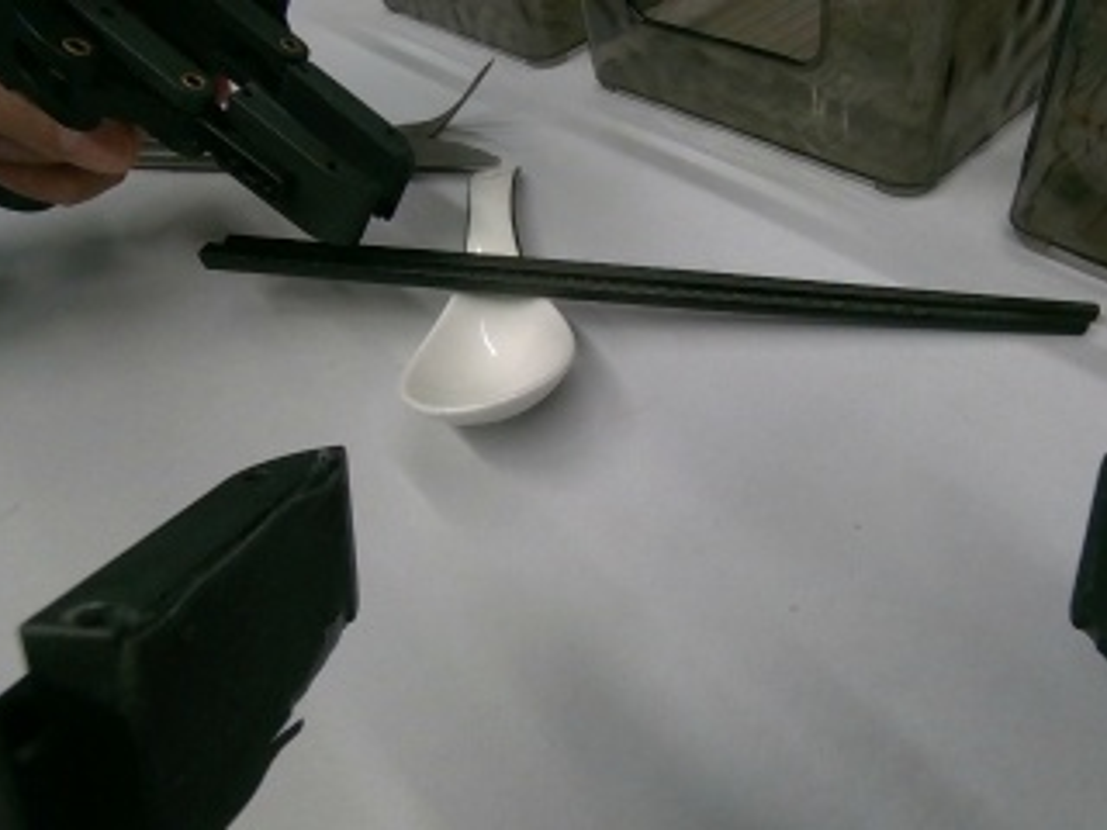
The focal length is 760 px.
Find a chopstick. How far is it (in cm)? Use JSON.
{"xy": [648, 288], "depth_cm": 19.4}
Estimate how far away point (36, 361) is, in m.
0.243
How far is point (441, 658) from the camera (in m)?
0.150
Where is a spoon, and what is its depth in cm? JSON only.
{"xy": [486, 361], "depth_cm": 19.2}
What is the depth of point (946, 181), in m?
0.221
